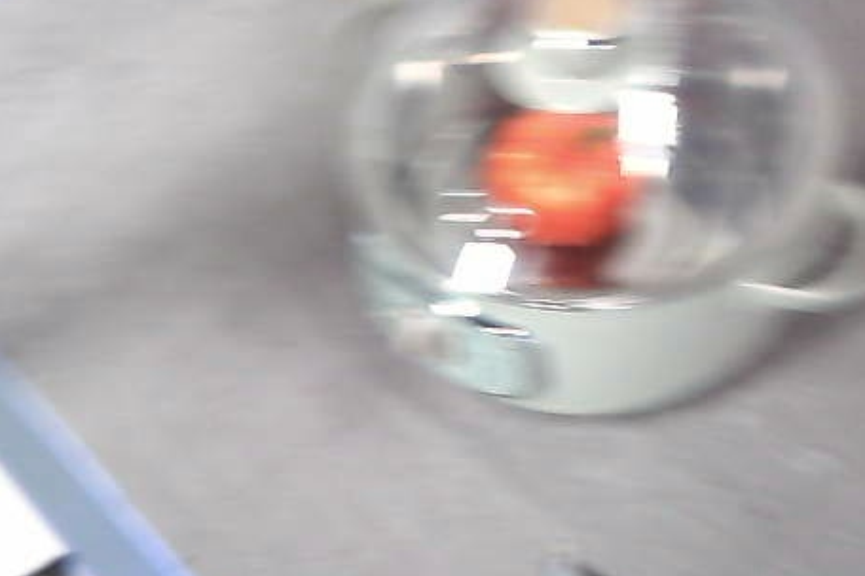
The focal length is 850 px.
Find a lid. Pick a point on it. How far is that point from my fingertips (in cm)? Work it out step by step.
Where the fingertips would meet: at (312, 575), depth ≈ 13.4 cm
Lid: at (587, 129), depth ≈ 45.1 cm
Ahead = object depth - fingertip depth = 45.1 - 13.4 = 31.7 cm
Right of the fingertips ≈ 14.4 cm
Down from the fingertips ≈ -17.4 cm
Total distance = √(ahead² + right² + down²) = √(31.7² + 14.4² + (-17.4)²) = 38.9 cm
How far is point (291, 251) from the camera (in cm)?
60.6
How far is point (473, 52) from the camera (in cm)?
50.2
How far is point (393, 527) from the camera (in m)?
0.504
